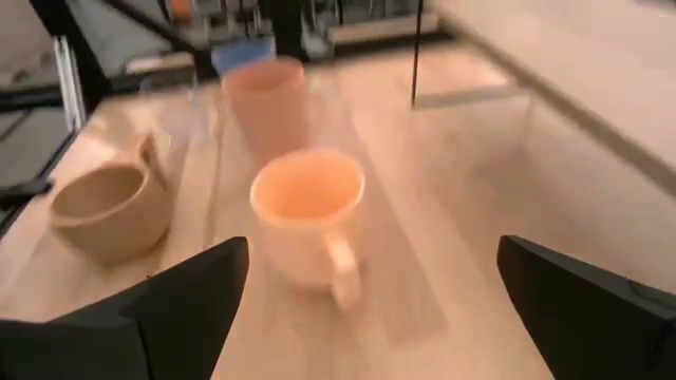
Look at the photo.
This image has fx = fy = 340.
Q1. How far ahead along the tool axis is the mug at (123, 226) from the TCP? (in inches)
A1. ~6.8in.

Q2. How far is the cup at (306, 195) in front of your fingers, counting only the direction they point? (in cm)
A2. ~18.4cm.

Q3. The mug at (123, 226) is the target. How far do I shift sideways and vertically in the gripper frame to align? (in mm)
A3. 201mm left, 77mm down.

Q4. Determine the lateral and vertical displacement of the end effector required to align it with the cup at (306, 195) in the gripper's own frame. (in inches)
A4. 1.6in left, 2.1in down.

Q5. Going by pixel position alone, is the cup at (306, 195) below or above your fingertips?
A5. Above.

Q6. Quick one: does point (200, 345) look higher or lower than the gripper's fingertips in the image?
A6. Lower.

